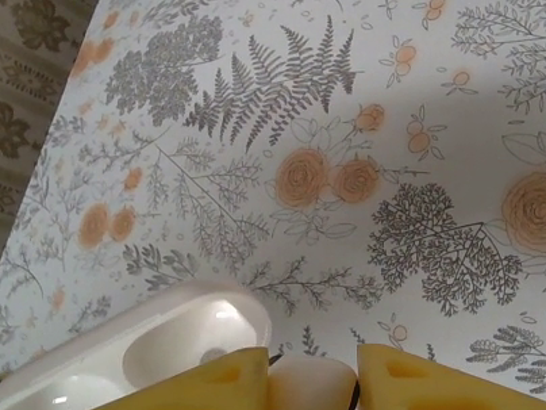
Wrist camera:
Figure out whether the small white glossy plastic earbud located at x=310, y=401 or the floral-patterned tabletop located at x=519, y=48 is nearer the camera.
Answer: The small white glossy plastic earbud.
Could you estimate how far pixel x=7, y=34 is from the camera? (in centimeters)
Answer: 61.8 cm.
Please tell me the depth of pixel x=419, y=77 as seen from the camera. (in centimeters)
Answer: 30.0 cm.
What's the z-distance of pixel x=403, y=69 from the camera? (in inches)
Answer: 12.1 in.
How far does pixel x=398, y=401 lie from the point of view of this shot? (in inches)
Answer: 2.8 in.
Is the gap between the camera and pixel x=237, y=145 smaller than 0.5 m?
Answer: Yes.
